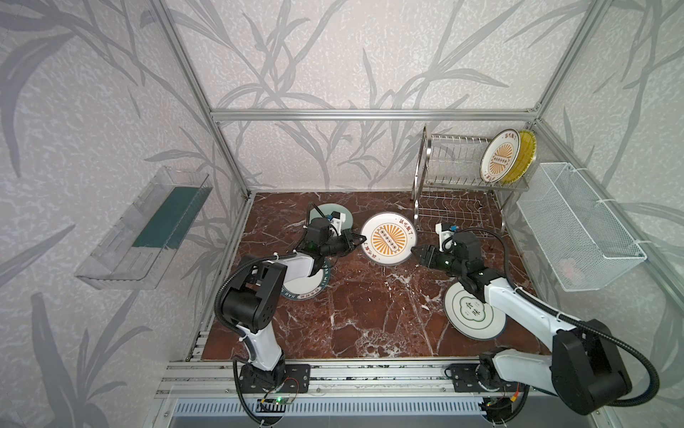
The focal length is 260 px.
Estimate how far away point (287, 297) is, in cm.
89.7
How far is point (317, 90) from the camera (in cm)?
92.5
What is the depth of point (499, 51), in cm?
83.1
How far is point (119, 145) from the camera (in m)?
0.628
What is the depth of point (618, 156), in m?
0.693
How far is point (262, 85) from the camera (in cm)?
90.4
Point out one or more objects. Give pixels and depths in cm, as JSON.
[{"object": "yellow grid plate", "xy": [528, 144], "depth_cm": 80.7}, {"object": "white wire mesh basket", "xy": [596, 254], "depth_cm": 61.2}, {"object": "aluminium cage frame", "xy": [216, 115], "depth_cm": 96.1}]
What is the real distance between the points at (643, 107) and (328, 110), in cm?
88.0
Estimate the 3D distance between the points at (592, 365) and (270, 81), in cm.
108.8
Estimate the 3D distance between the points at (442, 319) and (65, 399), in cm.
91.6
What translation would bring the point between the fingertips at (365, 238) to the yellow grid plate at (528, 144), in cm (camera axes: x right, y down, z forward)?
49.9, -29.8, -11.0
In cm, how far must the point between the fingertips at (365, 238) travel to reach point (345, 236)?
11.0
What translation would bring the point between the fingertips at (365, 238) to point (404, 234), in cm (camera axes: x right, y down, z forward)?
13.7, -1.4, 0.0
